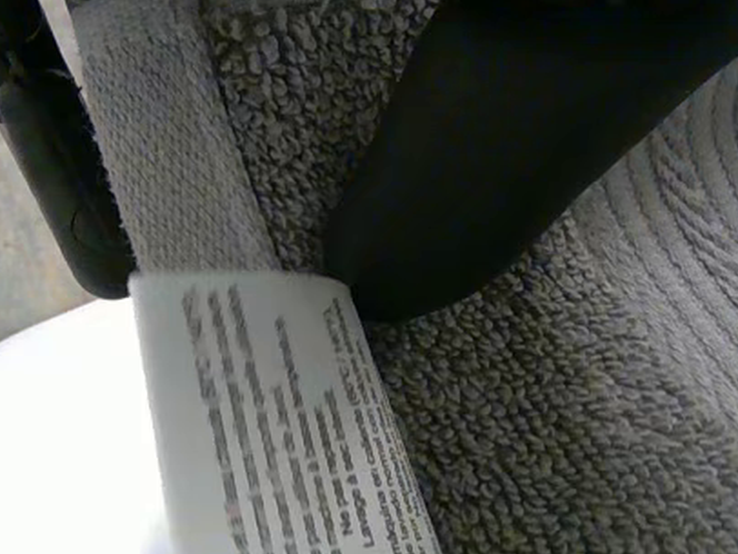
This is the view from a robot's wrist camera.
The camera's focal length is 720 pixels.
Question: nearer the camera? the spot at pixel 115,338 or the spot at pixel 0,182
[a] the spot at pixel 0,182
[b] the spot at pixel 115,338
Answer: b

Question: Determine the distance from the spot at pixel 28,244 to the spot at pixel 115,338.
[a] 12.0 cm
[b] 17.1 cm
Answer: b

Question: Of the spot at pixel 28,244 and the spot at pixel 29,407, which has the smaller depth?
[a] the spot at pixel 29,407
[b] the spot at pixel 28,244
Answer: a

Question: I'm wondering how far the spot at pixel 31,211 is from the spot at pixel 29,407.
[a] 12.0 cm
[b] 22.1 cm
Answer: b

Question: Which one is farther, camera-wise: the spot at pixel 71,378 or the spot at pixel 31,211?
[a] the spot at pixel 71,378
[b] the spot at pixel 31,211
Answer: b

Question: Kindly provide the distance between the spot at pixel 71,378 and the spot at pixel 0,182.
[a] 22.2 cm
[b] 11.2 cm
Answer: a

